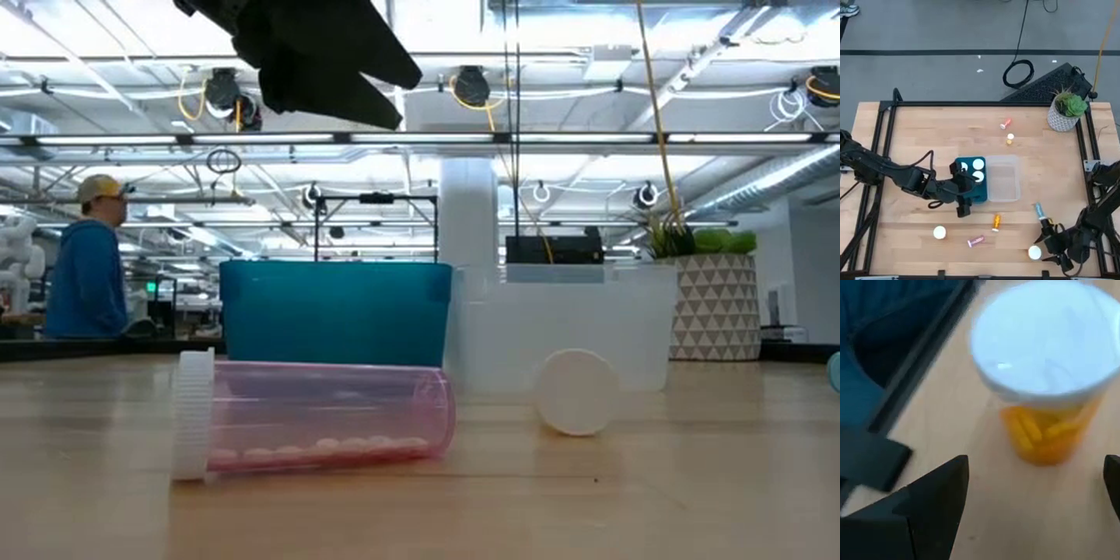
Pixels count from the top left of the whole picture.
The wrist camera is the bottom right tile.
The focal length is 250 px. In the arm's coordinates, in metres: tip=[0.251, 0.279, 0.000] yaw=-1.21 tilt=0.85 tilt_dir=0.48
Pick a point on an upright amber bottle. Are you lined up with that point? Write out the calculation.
Upright amber bottle: pixel (1049, 366)
Where the gripper would land if lowered vertically: (1035, 463)
Gap right in the picture ~ 0.007 m
Gap up in the picture ~ 0.009 m
Picture right, in the arm's axes = (cos(yaw), sin(yaw)) = (cos(-1.21), sin(-1.21)) = (0.353, -0.936)
Picture up, in the arm's axes = (-sin(yaw), cos(yaw)) = (0.936, 0.353)
Move = gap right * picture right + gap up * picture up = 0.007 * (0.353, -0.936) + 0.009 * (0.936, 0.353) = (0.011, -0.003) m
New position = tip + move = (0.251, 0.279) + (0.011, -0.003) = (0.262, 0.276) m
Distance to move = sqrt(0.011**2 + (-0.003)**2) = 0.011 m
Lined up (within 0.02 m)? 0.011 < 0.02, so yes
